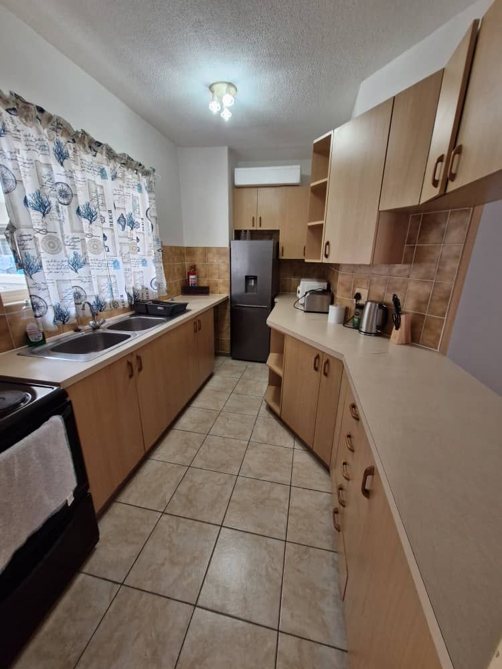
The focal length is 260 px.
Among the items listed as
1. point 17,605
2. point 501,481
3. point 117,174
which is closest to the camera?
point 501,481

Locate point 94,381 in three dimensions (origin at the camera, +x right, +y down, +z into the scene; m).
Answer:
(-0.76, 0.23, 1.24)

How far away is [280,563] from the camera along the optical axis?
3.92 ft

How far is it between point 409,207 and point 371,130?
517 millimetres

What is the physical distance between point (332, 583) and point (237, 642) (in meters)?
0.45

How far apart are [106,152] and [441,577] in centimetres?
259

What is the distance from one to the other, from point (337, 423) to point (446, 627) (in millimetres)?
1134

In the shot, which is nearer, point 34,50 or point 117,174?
point 34,50

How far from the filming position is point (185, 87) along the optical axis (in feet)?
6.12

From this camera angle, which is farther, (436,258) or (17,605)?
(436,258)

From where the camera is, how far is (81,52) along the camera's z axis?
1525mm

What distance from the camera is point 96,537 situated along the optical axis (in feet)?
4.09

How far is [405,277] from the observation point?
5.16 feet

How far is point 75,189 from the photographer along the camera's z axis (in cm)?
162

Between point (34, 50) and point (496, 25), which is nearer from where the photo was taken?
point (496, 25)

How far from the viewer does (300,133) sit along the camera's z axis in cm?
261

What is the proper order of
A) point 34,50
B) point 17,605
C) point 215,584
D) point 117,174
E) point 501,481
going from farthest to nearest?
point 117,174
point 34,50
point 215,584
point 17,605
point 501,481

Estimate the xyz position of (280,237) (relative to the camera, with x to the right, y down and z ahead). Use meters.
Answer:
(0.37, -1.20, 3.18)

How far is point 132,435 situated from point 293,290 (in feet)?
8.77

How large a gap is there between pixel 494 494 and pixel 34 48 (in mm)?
2668

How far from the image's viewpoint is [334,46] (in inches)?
57.3

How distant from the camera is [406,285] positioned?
1575 mm

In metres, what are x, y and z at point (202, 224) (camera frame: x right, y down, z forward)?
(-0.59, -1.35, 3.15)
